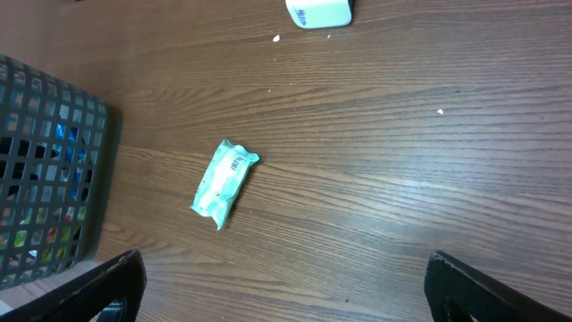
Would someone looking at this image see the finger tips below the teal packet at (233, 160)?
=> yes
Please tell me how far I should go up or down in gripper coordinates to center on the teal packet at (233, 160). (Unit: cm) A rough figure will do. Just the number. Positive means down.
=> 11
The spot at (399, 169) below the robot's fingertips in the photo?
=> no
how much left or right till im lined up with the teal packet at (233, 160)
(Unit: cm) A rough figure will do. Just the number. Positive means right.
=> -8
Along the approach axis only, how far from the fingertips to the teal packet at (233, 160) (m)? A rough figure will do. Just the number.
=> 0.33
